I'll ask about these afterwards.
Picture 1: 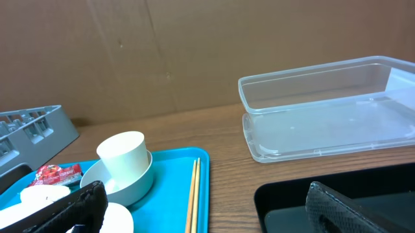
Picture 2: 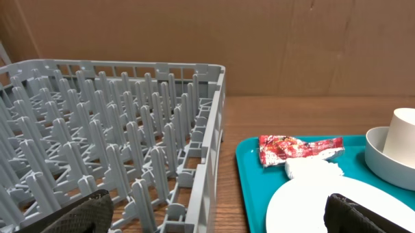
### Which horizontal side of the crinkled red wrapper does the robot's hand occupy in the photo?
left

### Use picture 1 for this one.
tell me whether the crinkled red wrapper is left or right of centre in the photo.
left

